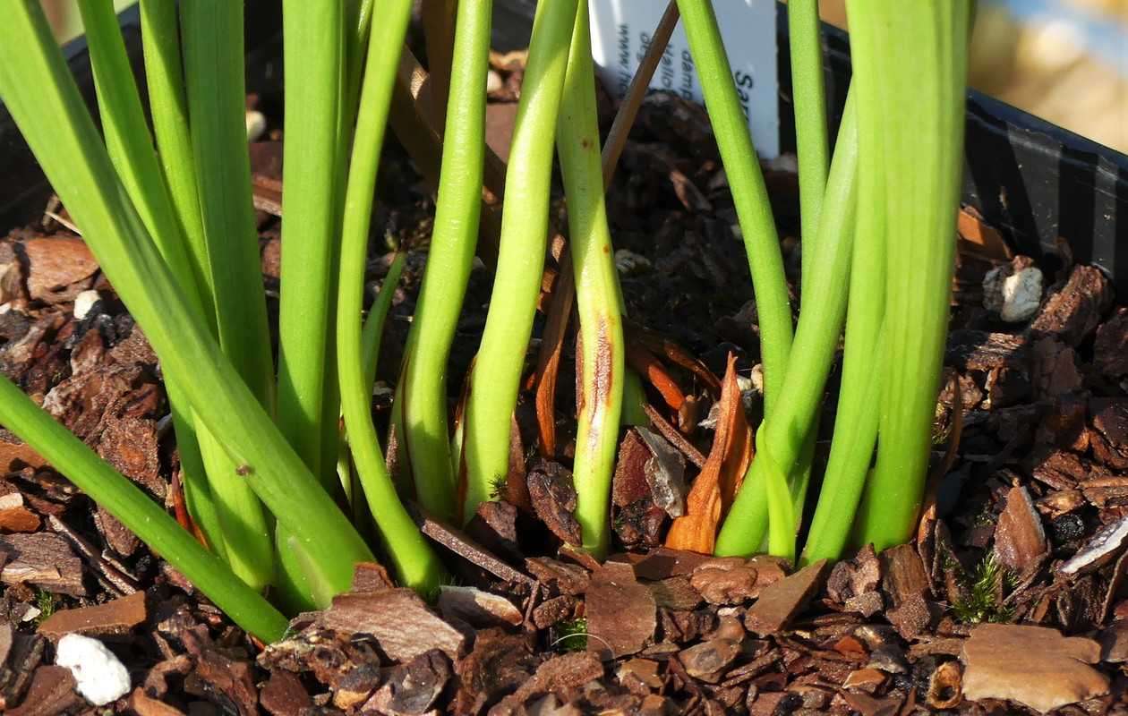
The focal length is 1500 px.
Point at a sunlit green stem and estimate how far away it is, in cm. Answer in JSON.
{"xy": [807, 345], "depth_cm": 16.4}
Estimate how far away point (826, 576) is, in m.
0.177
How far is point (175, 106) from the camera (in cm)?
16.6
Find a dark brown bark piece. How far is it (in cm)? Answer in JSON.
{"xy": [393, 623], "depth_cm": 17.0}
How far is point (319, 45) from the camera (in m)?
0.153
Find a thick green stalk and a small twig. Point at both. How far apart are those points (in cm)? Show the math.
Thick green stalk: pixel (858, 368), depth: about 16.0 cm
Small twig: pixel (96, 559), depth: about 18.9 cm
Offset across the image: about 9.4 cm
Depth offset = 18.9 - 16.0 = 2.9 cm
Straight-line distance = sqrt(offset across the image^2 + depth offset^2) = sqrt(9.4^2 + 2.9^2) = 9.8 cm
